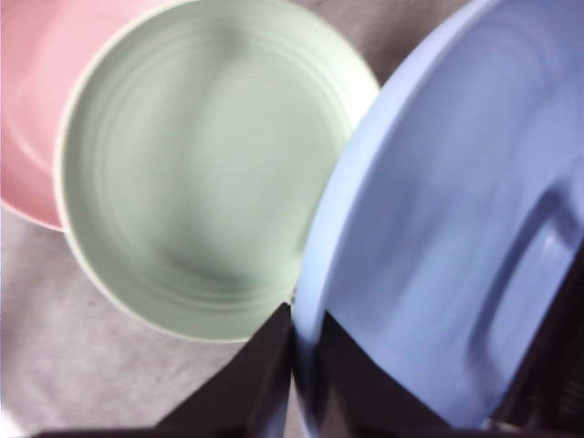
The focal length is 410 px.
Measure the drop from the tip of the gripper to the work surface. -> The tips are 7.0 in up.
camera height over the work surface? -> The camera is at 11.5 in.
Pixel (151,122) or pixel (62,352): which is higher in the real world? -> It's pixel (151,122).
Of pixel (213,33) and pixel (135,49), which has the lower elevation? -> Pixel (213,33) is lower.
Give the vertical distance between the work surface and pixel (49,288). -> It's 0.0 in up.
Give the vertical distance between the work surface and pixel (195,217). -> It's 3.6 in up.
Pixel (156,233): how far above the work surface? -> It's 4.3 in up.
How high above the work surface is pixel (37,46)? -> It's 4.6 in up.
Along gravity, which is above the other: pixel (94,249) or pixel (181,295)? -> It's pixel (94,249).
